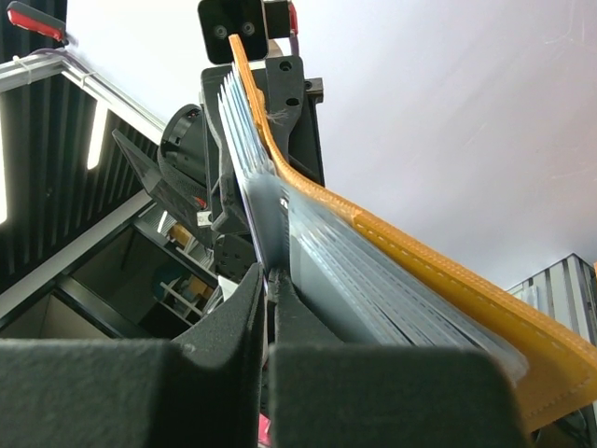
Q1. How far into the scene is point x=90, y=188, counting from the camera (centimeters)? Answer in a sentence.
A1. Looking through the camera, point x=90, y=188 is about 371.5 cm away.

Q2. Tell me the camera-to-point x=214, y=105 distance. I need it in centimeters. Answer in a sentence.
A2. The z-distance from the camera to point x=214, y=105 is 22.6 cm.

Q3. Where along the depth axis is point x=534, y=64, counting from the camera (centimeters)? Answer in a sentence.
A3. The distance between the lens and point x=534, y=64 is 48.8 cm.

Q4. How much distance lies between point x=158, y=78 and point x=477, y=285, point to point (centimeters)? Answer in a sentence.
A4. The distance separating point x=158, y=78 and point x=477, y=285 is roughly 74.0 cm.

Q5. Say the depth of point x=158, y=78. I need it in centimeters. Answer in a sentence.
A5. In camera coordinates, point x=158, y=78 has a depth of 71.2 cm.

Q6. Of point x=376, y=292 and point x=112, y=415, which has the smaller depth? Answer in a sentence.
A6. The nearer to the camera, of point x=376, y=292 and point x=112, y=415, is point x=112, y=415.

